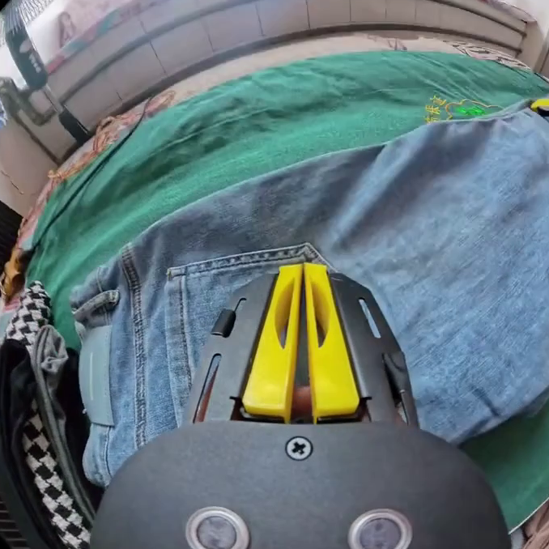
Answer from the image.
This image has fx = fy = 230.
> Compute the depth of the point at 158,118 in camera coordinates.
12.2 inches from the camera.
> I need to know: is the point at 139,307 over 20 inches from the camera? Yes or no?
No.
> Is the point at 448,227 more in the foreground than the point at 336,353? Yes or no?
No.
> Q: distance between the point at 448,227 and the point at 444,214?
Around 0.6 inches, point to point.
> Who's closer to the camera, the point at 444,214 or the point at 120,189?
The point at 444,214, by the look of it.
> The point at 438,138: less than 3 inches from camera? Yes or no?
No.
